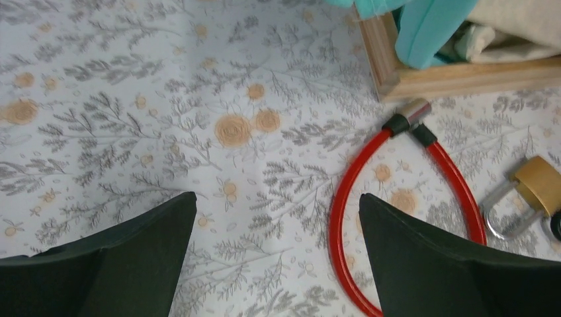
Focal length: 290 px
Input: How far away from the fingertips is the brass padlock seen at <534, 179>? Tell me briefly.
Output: 339 millimeters away.
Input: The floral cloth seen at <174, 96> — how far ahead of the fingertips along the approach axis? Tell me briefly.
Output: That'd be 181 millimeters.
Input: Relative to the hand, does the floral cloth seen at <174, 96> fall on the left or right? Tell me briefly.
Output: For the floral cloth seen at <174, 96>, it's left.
